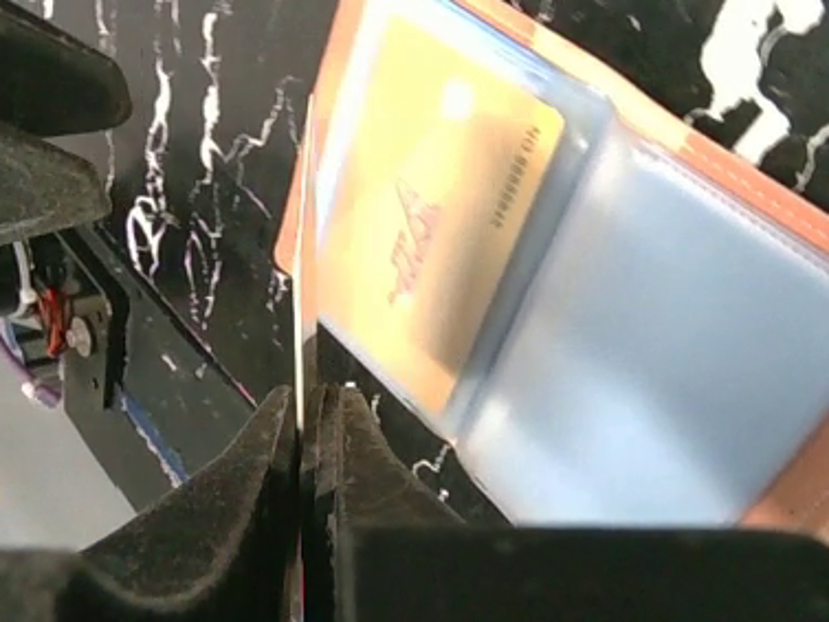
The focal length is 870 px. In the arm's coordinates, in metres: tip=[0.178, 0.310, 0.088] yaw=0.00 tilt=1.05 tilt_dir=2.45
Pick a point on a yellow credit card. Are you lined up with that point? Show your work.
Yellow credit card: pixel (449, 157)
Spot straight below the gripper: (548, 330)
Offset right in the picture ≈ -0.029 m
Offset up in the picture ≈ 0.034 m
Picture right, in the arm's axes = (cos(yaw), sin(yaw)) = (cos(0.00), sin(0.00)) = (1.000, 0.000)
Picture up, in the arm's axes = (-sin(yaw), cos(yaw)) = (0.000, 1.000)
Move = offset right · picture right + offset up · picture up = -0.029 · (1.000, 0.000) + 0.034 · (0.000, 1.000) = (-0.029, 0.034) m
Target = tip + move = (0.178, 0.310) + (-0.029, 0.034) = (0.149, 0.344) m
Distance to move = √((-0.029)² + 0.034²) = 0.045 m
Lined up (within 0.02 m)? 0.045 ≥ 0.02, so no
